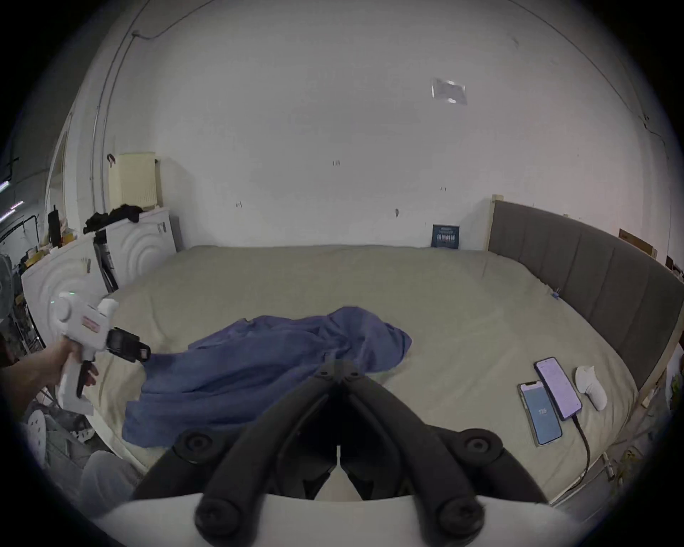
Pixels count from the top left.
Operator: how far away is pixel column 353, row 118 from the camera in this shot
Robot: 89.6 cm
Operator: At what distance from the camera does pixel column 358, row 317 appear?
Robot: 40.8 cm
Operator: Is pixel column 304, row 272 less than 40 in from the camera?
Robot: Yes
